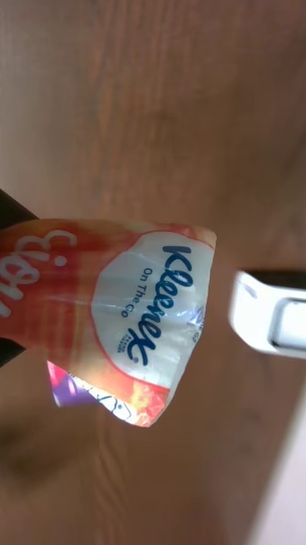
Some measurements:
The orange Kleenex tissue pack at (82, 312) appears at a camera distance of 6.9 cm.
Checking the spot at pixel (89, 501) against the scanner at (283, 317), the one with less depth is the scanner at (283, 317).
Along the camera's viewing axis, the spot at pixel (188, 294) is 7.5 cm out.
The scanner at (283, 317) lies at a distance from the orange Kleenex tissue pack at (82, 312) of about 35.5 cm.
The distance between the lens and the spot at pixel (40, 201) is 34.3 cm.
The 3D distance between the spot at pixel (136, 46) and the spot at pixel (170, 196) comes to 14.5 cm.
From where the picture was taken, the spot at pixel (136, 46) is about 29.6 cm away.
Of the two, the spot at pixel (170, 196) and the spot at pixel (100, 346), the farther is the spot at pixel (170, 196).
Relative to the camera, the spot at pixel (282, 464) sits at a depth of 62.1 cm.
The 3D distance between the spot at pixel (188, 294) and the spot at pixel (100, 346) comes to 2.3 cm.
